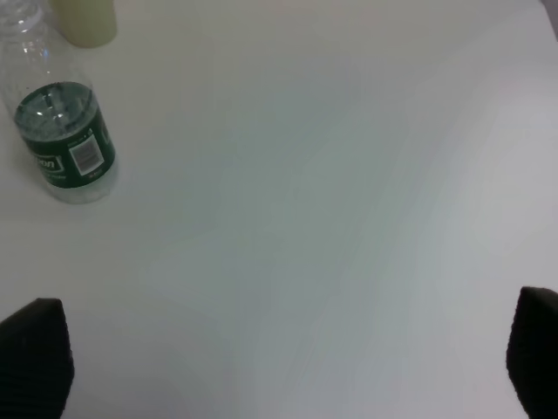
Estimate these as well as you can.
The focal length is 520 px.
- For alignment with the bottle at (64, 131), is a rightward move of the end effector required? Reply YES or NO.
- NO
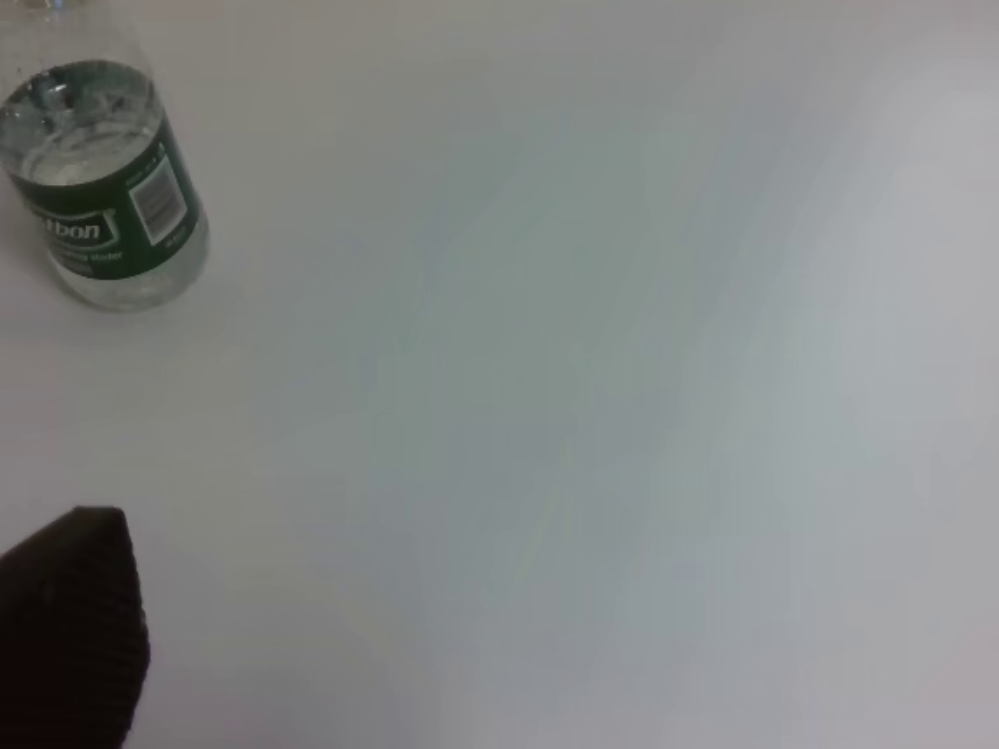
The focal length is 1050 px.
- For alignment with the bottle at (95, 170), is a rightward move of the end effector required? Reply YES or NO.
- NO
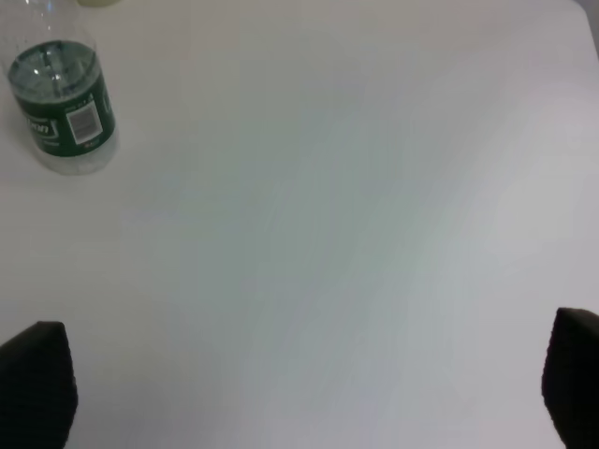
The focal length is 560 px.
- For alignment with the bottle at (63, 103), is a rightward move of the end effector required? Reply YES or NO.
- NO
